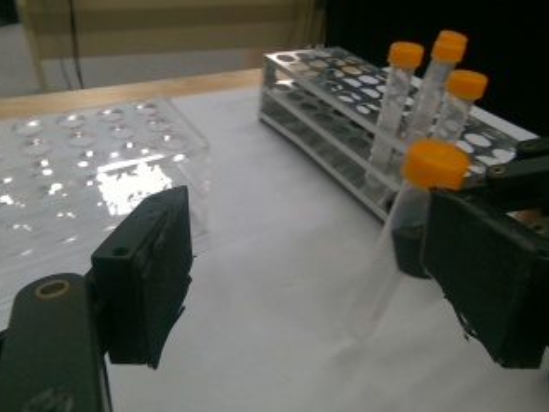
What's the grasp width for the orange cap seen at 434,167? About 0.8 in.
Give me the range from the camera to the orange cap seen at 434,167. About 4.9 in.
